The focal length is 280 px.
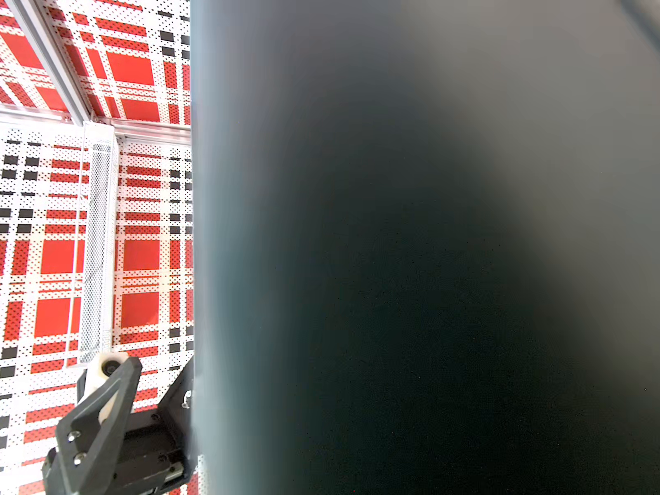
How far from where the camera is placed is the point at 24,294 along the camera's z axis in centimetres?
49.6

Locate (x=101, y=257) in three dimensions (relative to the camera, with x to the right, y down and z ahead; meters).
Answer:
(-0.474, 0.018, 0.540)

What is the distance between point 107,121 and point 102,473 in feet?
2.261

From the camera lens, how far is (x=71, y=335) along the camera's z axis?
518 mm

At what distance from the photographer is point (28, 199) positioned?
1.725 feet

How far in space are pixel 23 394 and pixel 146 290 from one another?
25.2 centimetres

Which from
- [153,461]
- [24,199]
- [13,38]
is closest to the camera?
[153,461]

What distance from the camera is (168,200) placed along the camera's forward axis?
2.148 ft

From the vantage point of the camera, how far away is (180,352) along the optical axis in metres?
0.610

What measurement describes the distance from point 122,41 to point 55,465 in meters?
0.582

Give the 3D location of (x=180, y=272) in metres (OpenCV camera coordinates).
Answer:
(-0.361, 0.055, 0.641)

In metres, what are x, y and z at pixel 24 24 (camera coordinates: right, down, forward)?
(-0.451, -0.306, 0.371)

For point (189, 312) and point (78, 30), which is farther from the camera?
point (189, 312)

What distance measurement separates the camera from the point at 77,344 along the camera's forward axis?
1.706 ft

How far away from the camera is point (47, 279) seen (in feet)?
1.692

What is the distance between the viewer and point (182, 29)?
466 millimetres

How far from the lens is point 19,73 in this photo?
46.7 cm

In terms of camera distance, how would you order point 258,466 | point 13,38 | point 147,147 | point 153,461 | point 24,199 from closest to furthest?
point 258,466 < point 153,461 < point 13,38 < point 24,199 < point 147,147

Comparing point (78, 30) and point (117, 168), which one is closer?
point (78, 30)

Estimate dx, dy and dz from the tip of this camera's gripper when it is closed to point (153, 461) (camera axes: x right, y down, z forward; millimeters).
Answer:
(-142, 118, 128)

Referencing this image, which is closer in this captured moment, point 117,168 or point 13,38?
point 13,38

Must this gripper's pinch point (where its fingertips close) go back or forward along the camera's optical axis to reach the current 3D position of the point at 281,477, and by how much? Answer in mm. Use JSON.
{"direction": "back", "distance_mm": 38}

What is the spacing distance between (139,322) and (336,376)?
0.666 metres

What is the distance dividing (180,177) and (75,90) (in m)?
0.244

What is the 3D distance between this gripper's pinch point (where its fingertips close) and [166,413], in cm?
24.8

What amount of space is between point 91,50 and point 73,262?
0.383m

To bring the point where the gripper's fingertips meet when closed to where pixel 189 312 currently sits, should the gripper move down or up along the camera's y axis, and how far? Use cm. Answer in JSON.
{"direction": "down", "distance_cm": 9.3}
